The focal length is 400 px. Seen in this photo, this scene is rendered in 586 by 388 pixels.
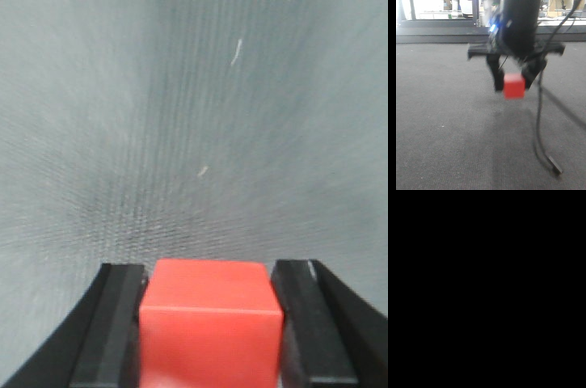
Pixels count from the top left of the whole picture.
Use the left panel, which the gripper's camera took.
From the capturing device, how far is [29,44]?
149mm

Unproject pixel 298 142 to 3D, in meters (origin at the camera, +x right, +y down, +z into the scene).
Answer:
(0.040, -0.020, 0.152)

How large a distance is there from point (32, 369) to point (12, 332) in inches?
4.17

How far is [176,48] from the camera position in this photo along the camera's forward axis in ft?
0.485

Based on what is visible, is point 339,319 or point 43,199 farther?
point 43,199

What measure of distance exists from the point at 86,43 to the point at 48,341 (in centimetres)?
10.8

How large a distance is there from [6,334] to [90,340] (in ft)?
0.349

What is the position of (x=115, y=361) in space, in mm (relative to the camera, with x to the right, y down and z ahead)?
(-14, 30, 75)

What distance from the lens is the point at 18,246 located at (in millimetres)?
161

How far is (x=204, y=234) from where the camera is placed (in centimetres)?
15.9

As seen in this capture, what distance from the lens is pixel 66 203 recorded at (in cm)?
15.8

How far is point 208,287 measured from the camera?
101mm

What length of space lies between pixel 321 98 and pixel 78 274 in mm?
117

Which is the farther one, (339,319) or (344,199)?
(344,199)

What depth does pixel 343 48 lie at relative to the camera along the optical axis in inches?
5.77

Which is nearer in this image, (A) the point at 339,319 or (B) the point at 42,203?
(A) the point at 339,319

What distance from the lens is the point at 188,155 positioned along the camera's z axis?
154mm

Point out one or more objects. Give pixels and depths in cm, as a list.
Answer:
- magnetic block [211, 324]: 9.2 cm
